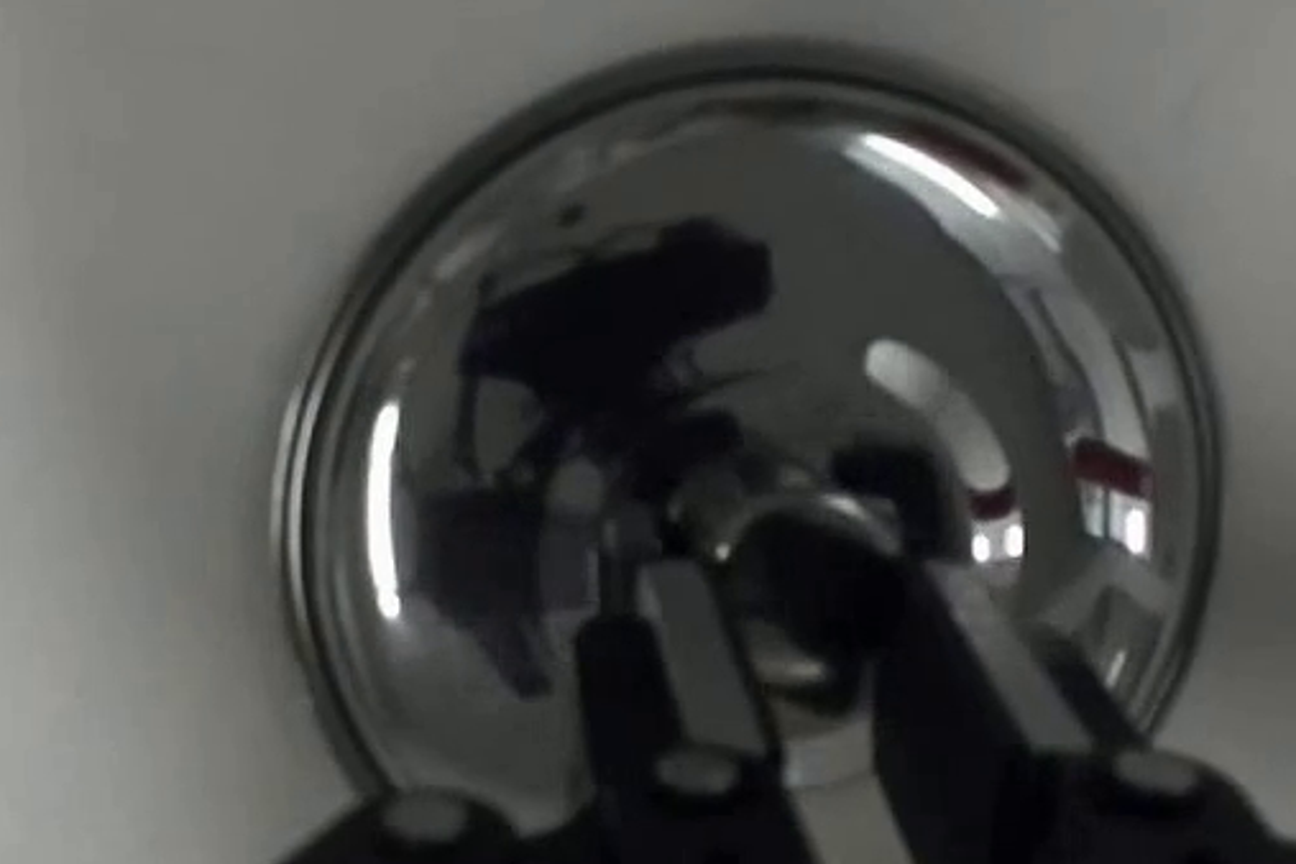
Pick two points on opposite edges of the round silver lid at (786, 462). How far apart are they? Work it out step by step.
True size ≈ 9.0 cm
Endpoints: (323, 351), (1210, 564)
Size in pixels = sqrt((1210 - 323)^2 + (564 - 351)^2) = 912 px
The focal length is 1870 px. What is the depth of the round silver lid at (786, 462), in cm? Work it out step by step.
Depth = focal length * true size / size in pixels = 1870 * 9.0 / 912 = 18.5 cm
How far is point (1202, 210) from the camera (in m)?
0.183
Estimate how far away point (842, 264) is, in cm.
17.8
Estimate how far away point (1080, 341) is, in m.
0.180
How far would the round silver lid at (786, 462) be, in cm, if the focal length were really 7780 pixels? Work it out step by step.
Depth = focal length * true size / size in pixels = 7780 * 9.0 / 912 = 76.8 cm
